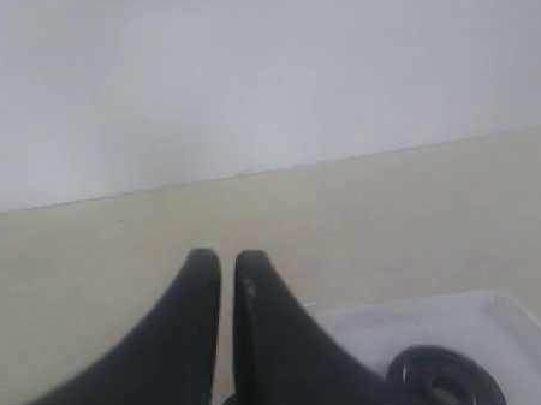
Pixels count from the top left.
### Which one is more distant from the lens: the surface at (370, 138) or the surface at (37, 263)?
the surface at (370, 138)

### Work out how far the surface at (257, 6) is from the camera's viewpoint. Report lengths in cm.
60.6 cm

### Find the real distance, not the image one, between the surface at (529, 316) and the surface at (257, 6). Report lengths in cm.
40.1 cm

